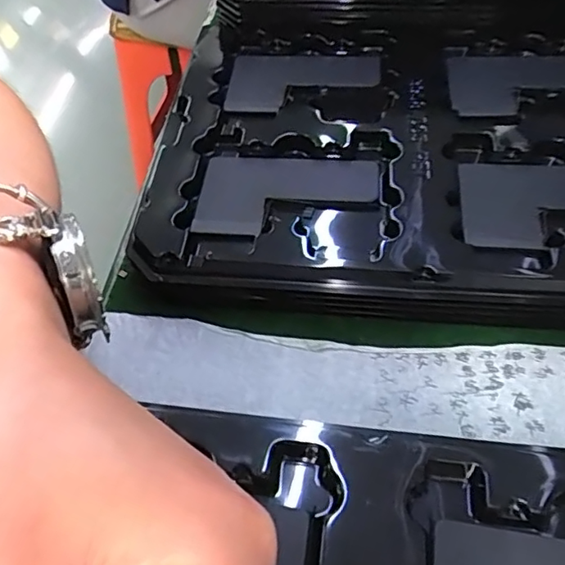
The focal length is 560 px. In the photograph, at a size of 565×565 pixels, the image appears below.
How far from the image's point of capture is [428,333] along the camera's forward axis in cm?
27.6

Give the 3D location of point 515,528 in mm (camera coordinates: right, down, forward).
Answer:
(80, 85, 195)

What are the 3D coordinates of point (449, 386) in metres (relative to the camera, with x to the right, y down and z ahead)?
(0.077, 0.048, 0.263)

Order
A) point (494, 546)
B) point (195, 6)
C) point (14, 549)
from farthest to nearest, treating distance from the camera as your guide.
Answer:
point (195, 6) > point (494, 546) > point (14, 549)

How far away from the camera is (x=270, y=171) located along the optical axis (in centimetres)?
31.9

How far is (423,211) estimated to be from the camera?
28.1 centimetres

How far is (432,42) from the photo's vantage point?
0.39 meters

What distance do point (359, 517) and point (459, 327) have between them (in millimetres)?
119

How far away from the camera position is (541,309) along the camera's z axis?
266mm

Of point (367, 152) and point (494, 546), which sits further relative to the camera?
point (367, 152)

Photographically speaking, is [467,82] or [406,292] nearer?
[406,292]

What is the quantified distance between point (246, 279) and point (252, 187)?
0.198ft

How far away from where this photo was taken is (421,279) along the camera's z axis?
26.5 cm

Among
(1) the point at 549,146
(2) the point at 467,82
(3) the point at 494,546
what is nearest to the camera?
(3) the point at 494,546

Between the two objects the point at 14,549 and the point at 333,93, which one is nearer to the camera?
the point at 14,549

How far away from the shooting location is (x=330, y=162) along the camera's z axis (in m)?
0.32

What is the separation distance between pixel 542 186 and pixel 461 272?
9.5cm

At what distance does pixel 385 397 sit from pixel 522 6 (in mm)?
292

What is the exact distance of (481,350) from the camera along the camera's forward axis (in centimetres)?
27.2

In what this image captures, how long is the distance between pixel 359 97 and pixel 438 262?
0.14 meters

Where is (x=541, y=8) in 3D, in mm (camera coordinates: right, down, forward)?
(174, -184, 389)

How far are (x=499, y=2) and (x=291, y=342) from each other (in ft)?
0.92

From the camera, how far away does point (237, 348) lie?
280mm
